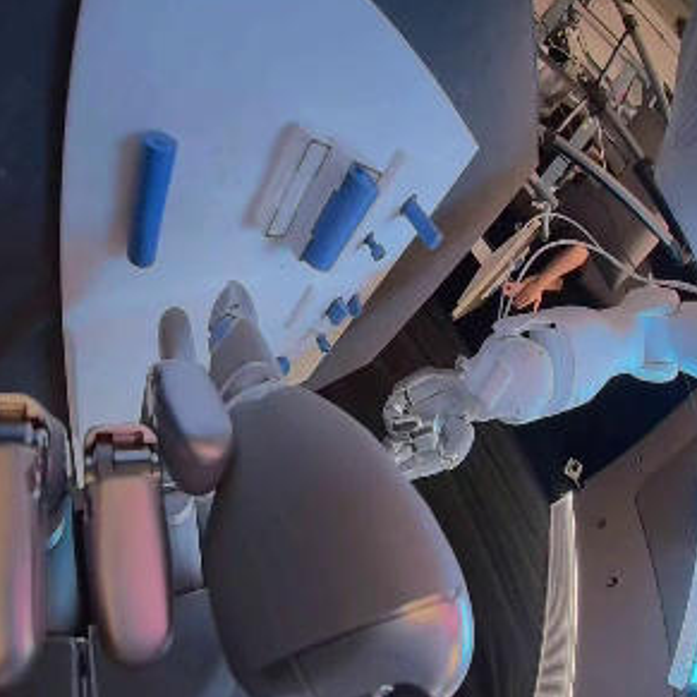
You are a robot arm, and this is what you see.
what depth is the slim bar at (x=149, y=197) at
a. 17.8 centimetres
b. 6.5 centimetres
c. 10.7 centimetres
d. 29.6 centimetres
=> c. 10.7 centimetres
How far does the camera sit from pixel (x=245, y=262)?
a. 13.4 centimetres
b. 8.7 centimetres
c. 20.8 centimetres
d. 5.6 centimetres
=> c. 20.8 centimetres
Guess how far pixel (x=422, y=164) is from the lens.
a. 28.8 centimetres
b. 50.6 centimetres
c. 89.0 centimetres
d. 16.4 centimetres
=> a. 28.8 centimetres
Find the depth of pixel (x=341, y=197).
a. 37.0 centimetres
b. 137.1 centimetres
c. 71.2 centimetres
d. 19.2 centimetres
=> d. 19.2 centimetres
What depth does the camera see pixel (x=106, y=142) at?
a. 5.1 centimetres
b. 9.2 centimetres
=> b. 9.2 centimetres
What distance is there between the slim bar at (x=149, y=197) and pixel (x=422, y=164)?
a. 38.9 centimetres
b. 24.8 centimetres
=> b. 24.8 centimetres
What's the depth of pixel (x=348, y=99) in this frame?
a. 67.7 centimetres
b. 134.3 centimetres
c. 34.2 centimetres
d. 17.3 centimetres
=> d. 17.3 centimetres
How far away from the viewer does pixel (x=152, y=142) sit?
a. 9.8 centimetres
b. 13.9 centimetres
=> a. 9.8 centimetres
